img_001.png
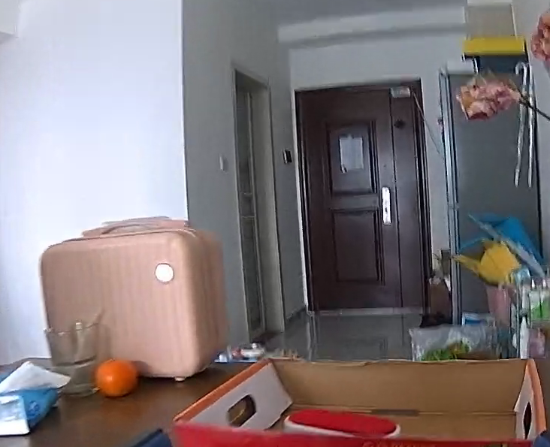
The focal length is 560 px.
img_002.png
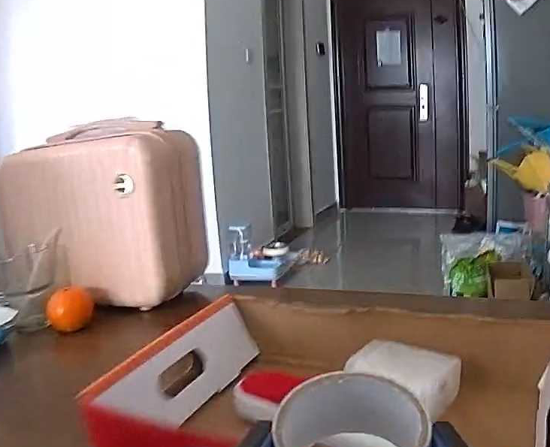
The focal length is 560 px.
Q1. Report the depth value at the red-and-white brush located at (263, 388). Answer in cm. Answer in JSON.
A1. {"answer_cm": 46}

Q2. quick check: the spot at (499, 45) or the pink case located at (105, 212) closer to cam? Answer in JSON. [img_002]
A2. {"answer": "pink case located at (105, 212)"}

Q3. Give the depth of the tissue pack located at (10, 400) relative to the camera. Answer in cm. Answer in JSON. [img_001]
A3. {"answer_cm": 66}

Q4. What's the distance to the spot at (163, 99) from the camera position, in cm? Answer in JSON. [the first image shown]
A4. {"answer_cm": 325}

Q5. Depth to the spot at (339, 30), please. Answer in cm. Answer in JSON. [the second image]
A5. {"answer_cm": 491}

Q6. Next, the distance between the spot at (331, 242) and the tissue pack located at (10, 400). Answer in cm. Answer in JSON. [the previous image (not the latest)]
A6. {"answer_cm": 472}

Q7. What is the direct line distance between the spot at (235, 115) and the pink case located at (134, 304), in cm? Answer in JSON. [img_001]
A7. {"answer_cm": 344}

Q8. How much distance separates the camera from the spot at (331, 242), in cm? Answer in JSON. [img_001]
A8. {"answer_cm": 529}

